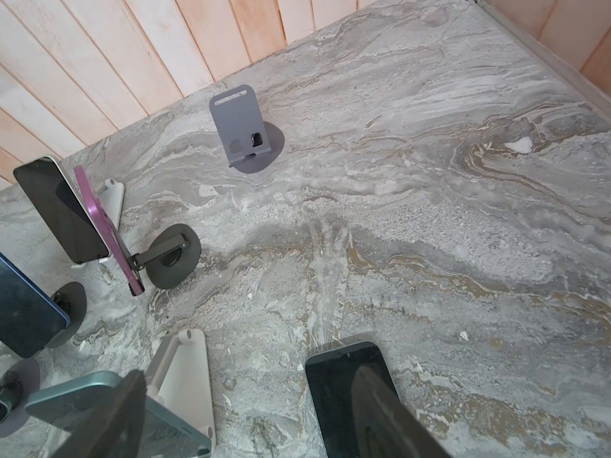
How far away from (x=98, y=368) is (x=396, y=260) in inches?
14.39

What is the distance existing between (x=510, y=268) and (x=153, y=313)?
1.222 ft

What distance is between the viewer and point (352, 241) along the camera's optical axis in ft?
1.068

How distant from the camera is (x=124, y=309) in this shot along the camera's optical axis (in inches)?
13.35

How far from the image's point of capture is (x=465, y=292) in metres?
0.290

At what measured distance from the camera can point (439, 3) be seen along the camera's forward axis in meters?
0.447

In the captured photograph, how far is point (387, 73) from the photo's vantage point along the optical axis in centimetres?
41.3

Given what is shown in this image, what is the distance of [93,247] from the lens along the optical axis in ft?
1.164

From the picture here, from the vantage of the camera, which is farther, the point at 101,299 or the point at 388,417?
the point at 101,299

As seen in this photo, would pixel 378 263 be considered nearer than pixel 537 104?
Yes

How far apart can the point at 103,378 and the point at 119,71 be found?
0.464 m

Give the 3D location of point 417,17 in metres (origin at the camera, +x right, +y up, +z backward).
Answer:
(0.156, 0.285, -0.445)

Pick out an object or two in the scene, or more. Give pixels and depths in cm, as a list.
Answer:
- flat phone (330, 396): 26.2 cm
- empty grey phone stand (241, 125): 34.1 cm

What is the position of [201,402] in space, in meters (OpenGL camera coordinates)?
(-0.107, -0.165, -0.279)

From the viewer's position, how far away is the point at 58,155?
0.490 metres

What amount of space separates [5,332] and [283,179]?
15.06 inches

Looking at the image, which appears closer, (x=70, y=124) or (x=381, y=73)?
(x=381, y=73)

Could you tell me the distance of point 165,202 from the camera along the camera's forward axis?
398 millimetres
